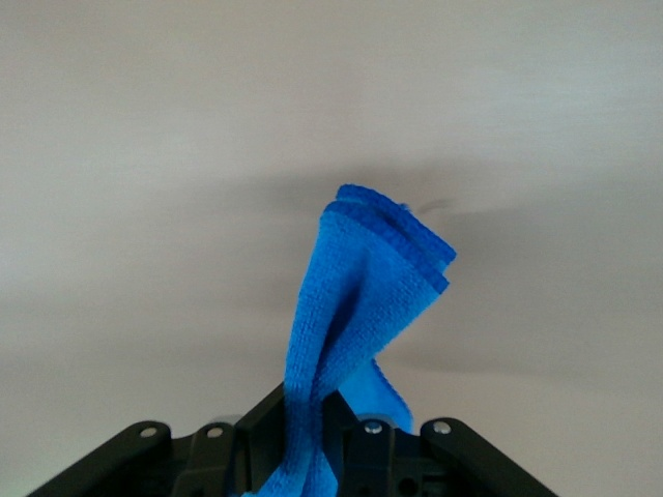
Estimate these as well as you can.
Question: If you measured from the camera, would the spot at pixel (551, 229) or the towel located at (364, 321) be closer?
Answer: the towel located at (364, 321)

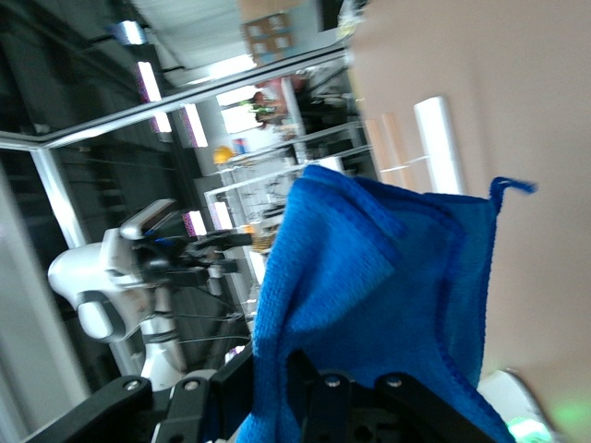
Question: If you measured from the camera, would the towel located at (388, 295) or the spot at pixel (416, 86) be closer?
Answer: the towel located at (388, 295)

